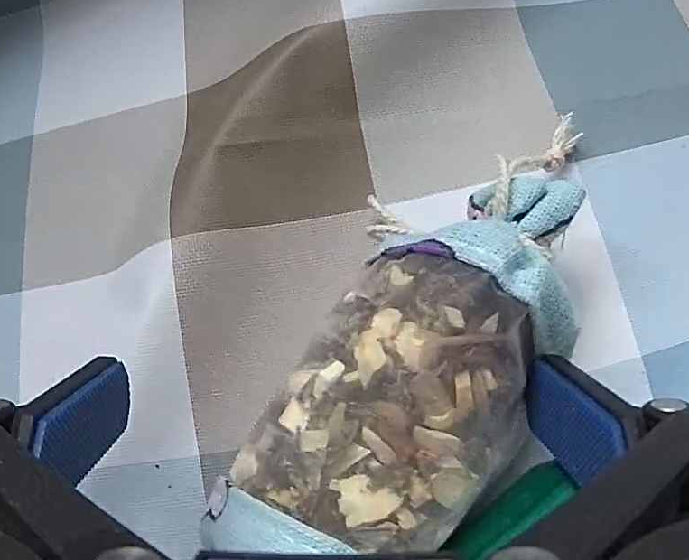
**Find the distance between point <465, 371> and the camera.**
Maybe 5.2 inches.

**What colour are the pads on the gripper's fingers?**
Dark blue

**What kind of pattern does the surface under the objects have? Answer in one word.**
Checked

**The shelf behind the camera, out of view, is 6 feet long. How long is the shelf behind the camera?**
6 feet

**Where along the depth axis is the herb sachet at <405, 416>, counting from the camera?**
Approximately 5.1 inches.

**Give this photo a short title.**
Gripper over a bag of dried pieces

